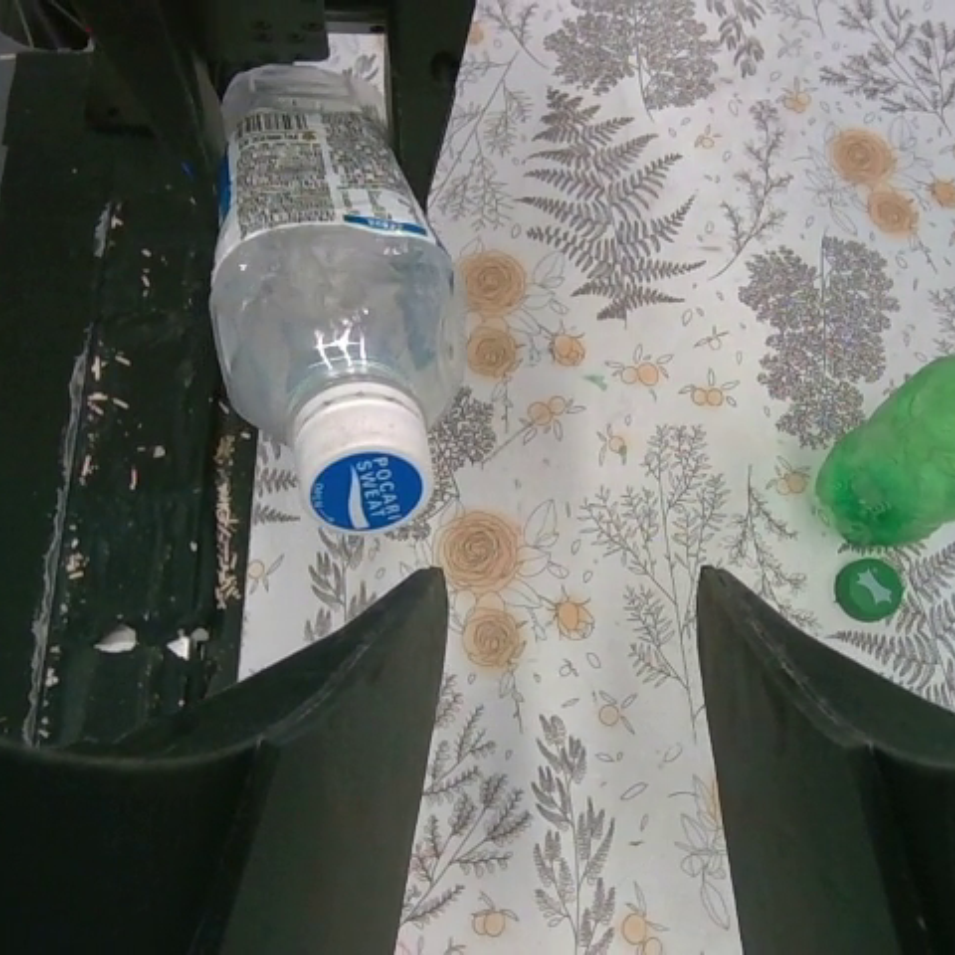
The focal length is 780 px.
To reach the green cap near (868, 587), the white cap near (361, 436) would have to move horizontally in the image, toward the right.
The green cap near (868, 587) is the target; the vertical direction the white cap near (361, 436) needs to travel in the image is down.
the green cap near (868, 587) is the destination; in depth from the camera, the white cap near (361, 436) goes farther
